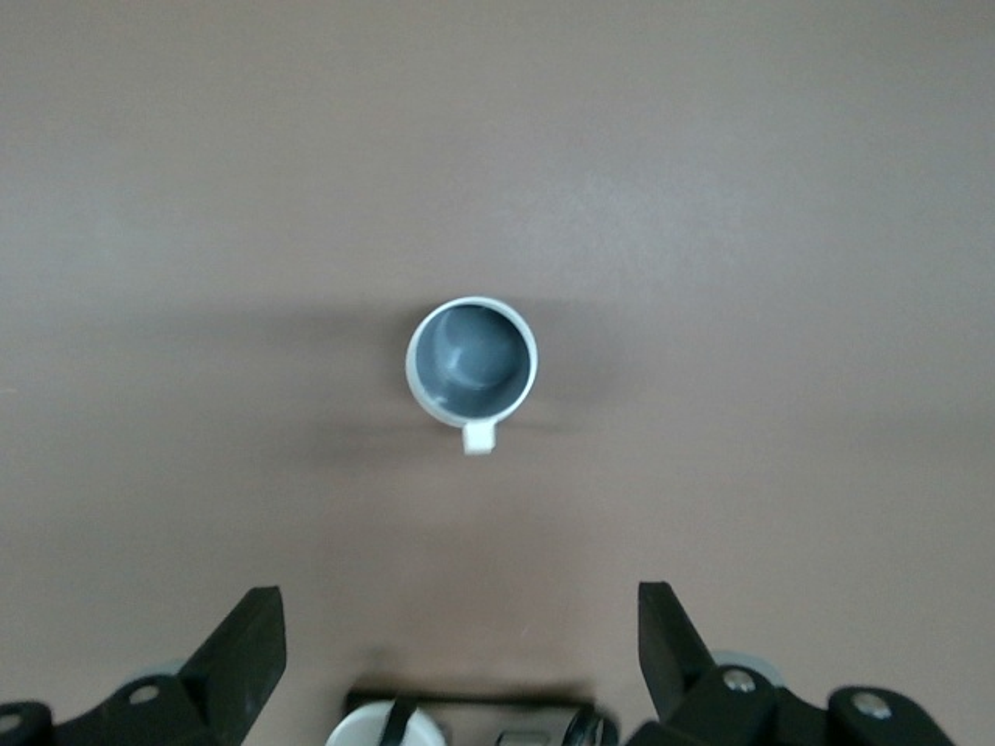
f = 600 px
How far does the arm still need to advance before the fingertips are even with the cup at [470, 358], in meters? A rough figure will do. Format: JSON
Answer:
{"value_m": 0.31}
